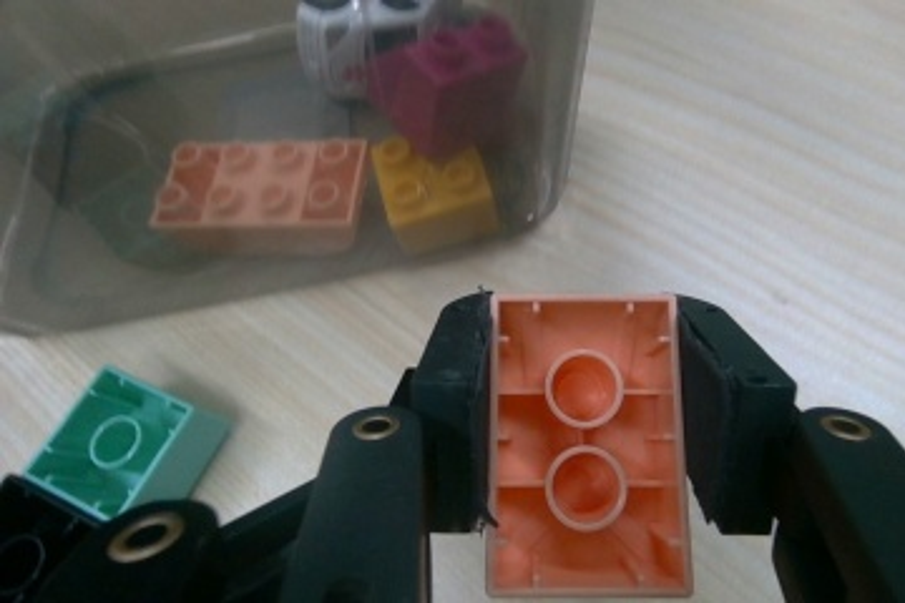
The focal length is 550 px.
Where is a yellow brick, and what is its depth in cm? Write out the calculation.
Pixel: (433, 189)
Edge pixels: (384, 200), (487, 176)
Apparent size = √((487 - 384)² + (200 - 176)²) = 106 px
Physical size ≈ 3.1 cm
Depth = focal length × physical size / apparent size = 550 × 3.1 / 106 = 16.1 cm
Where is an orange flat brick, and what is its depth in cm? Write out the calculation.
Pixel: (257, 182)
Edge pixels: (157, 195), (360, 195)
Apparent size = 360 - 157 = 203 px
Physical size ≈ 6.4 cm
Depth = focal length × physical size / apparent size = 550 × 6.4 / 203 = 17.3 cm
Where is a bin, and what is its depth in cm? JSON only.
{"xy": [76, 302], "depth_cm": 18.1}
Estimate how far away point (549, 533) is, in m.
0.082
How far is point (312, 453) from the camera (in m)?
0.159
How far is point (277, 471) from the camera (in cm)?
15.7
